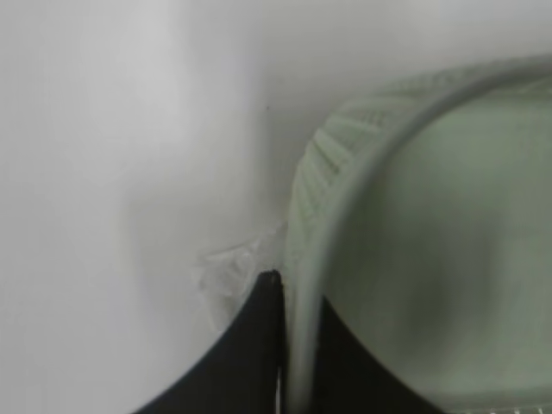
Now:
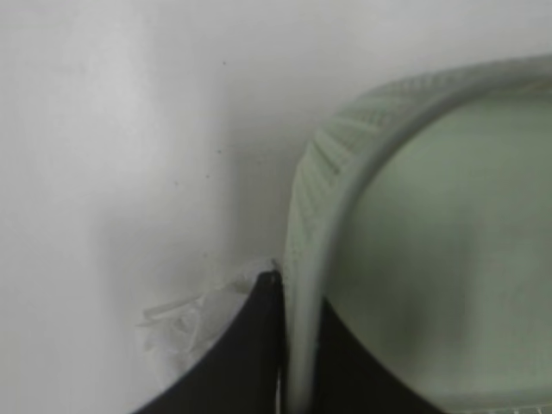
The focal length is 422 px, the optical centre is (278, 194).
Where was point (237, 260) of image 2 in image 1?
[292, 206]
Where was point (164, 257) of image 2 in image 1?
[218, 199]
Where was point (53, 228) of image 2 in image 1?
[109, 165]
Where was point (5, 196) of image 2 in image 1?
[63, 130]
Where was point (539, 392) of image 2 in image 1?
out of view
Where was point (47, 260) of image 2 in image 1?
[104, 198]
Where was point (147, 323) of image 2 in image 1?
[200, 265]
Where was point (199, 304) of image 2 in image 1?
[253, 248]
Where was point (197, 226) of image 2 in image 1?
[253, 169]
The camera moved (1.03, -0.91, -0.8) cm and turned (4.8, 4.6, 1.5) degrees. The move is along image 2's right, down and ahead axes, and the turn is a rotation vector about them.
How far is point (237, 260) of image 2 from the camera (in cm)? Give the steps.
Same point in image 1: (292, 206)
Lens distortion: small
With the camera's turn undone = (292, 206) rotated by (-4.8, -4.6, -1.5) degrees = (259, 242)
Parallax in x = 259 − 237 = 22 px
Pixels from centre = 259 − 278 = -19 px
Depth = (focal length × move right − pixels from centre × move ahead) ÷ parallax = (422 × 1.03 − (-19) × (-0.8)) ÷ 22 = (434.66 − 15.2) ÷ 22 = 419.46 ÷ 22 = 19.1 cm
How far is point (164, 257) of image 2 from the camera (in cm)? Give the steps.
Same point in image 1: (218, 199)
Lens distortion: small
With the camera's turn undone = (218, 199) rotated by (-4.8, -4.6, -1.5) degrees = (183, 237)
Parallax in y = 237 − 257 = -20 px
Pixels from centre = 237 − 194 = 43 px
Depth = (focal length × move down − pixels from centre × move ahead) ÷ parallax = (422 × (-0.91) − 43 × (-0.8)) ÷ (-20) = (-384.02 − (-34.4)) ÷ (-20) = -349.62 ÷ (-20) = 17.5 cm
